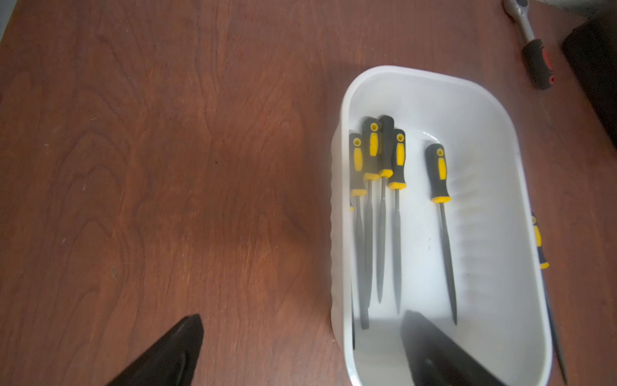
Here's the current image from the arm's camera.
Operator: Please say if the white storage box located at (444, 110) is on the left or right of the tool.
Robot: Confirmed: right.
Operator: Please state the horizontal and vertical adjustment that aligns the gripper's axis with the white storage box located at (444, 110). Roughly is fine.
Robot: Go 6 in to the right and 2 in up.
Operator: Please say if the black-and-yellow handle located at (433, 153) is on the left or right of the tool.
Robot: Confirmed: right.
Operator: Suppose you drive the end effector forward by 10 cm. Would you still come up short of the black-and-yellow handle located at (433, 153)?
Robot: Yes
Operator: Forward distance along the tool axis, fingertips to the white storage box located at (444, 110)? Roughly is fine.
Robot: About 8 in along the axis.
